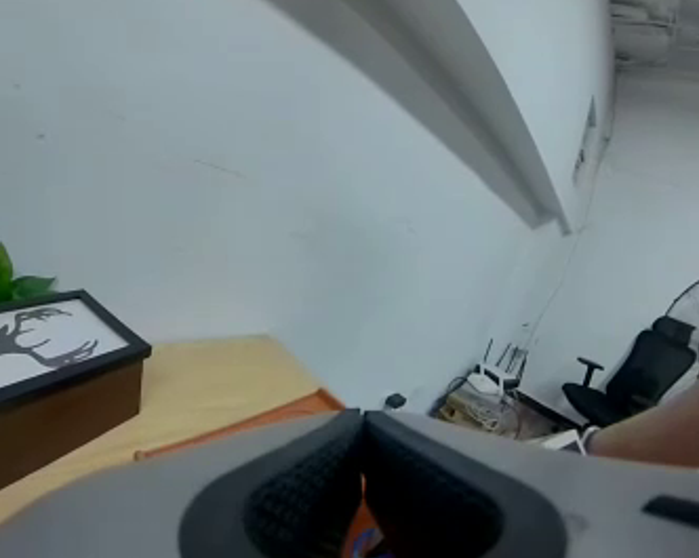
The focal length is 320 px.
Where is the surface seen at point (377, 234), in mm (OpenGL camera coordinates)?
(75, 117, -830)

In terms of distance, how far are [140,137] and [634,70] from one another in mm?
4003

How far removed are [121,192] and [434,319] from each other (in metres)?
1.17

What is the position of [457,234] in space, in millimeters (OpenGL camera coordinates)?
(415, 167, -1165)

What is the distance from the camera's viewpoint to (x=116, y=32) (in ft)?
0.97

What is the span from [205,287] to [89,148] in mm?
292

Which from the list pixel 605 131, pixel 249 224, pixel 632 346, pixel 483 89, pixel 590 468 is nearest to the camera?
pixel 590 468

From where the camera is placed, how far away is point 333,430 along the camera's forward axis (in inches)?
3.83

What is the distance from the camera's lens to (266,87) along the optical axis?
47.5 cm

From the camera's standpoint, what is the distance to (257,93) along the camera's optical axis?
470 mm

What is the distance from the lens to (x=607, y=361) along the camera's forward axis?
2.13m

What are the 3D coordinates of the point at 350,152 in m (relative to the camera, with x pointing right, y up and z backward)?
(0.001, 0.276, -0.659)

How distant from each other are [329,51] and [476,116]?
0.66 meters

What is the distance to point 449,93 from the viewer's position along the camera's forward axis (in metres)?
0.82

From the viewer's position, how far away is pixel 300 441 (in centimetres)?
9.0

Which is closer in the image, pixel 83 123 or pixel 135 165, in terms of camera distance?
pixel 83 123

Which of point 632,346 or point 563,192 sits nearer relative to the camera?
point 563,192

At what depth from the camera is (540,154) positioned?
1059 millimetres

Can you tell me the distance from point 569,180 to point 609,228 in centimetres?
109.4

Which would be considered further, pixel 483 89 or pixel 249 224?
pixel 483 89

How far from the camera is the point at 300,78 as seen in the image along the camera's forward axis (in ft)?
1.67

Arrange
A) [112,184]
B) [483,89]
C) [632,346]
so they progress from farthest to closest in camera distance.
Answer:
[632,346] > [483,89] > [112,184]

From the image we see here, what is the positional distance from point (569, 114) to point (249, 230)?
1.59 metres
